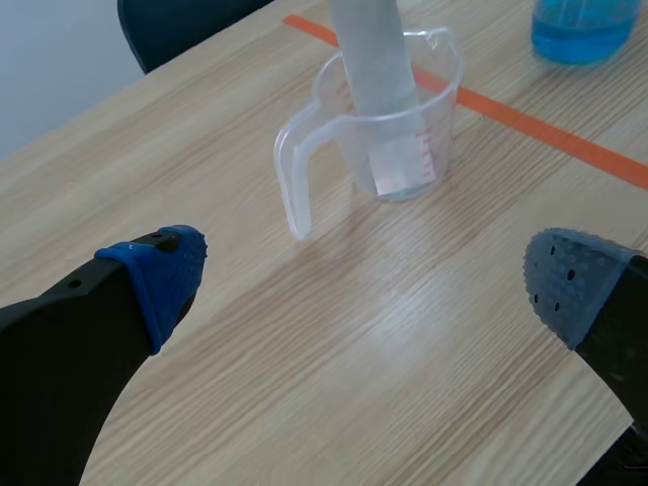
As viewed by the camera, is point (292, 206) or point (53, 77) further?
point (53, 77)

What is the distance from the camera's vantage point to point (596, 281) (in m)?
0.082

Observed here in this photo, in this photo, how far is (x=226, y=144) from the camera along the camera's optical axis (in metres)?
0.396

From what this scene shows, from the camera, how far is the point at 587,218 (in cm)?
25.4

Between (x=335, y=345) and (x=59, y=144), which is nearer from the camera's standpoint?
(x=335, y=345)

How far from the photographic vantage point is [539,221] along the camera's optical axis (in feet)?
0.858

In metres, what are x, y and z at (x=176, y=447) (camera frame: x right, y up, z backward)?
(-0.088, -0.115, -0.231)

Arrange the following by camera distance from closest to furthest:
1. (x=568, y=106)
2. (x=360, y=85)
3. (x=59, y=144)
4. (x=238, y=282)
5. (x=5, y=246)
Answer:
(x=360, y=85)
(x=238, y=282)
(x=568, y=106)
(x=5, y=246)
(x=59, y=144)

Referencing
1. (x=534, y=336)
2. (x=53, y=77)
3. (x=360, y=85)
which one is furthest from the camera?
(x=53, y=77)

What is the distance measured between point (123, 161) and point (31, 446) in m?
0.421

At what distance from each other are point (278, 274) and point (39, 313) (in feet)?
0.740

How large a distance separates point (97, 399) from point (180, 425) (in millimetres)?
185

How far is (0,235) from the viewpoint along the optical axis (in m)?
0.398

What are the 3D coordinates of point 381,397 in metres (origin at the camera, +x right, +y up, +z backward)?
(0.030, -0.082, -0.221)

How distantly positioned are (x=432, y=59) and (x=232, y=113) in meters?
0.238

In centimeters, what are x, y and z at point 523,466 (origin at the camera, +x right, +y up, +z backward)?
(9.3, -10.3, -18.7)

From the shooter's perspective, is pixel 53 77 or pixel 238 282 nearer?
pixel 238 282

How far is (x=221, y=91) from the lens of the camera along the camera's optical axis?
46.0 centimetres

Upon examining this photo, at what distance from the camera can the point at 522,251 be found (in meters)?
0.252

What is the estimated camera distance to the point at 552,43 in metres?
0.332

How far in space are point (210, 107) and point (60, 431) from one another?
1.417 feet

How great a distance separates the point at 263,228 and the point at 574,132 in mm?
249

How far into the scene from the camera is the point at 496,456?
192 mm
